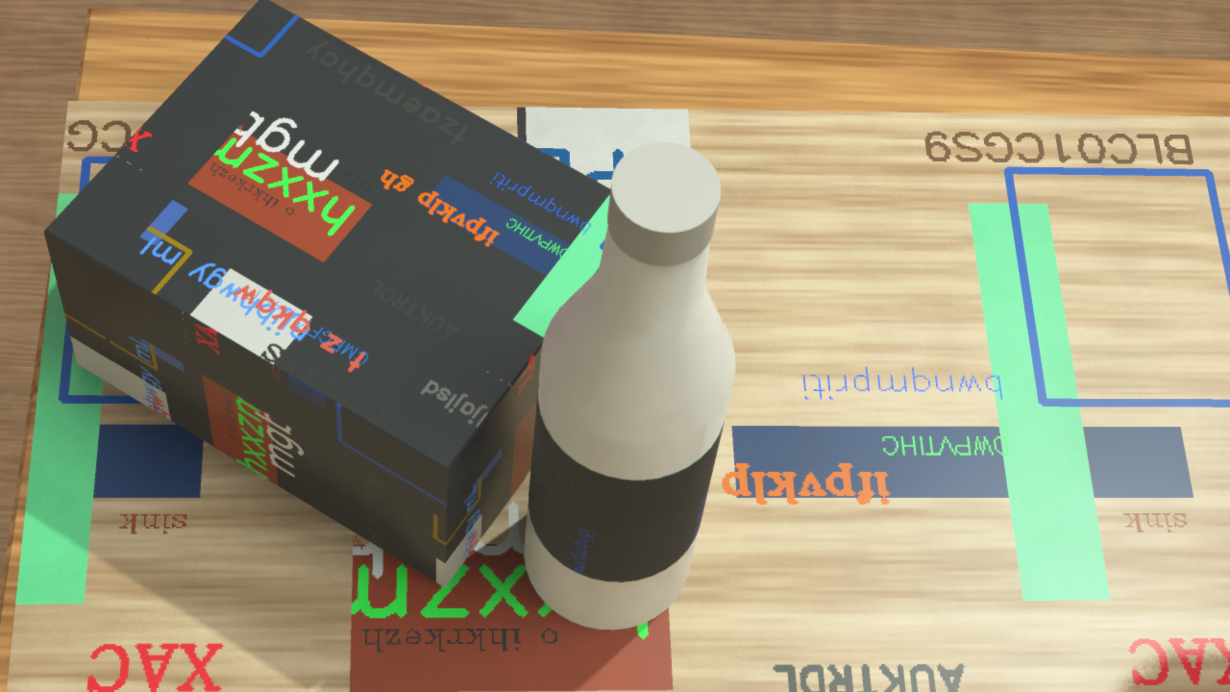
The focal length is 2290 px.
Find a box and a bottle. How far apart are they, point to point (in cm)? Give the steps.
Box: pixel (332, 283), depth ≈ 76.7 cm
Bottle: pixel (631, 403), depth ≈ 67.9 cm
Difference in the image plane ≈ 10.6 cm
Depth difference = 76.7 − 67.9 = 8.8 cm
Straight-line distance = √(difference in the image plane² + depth difference²) = √(10.6² + 8.8²) = 13.8 cm
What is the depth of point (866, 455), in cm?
85.1
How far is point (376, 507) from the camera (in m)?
0.791
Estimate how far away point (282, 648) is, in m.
0.796
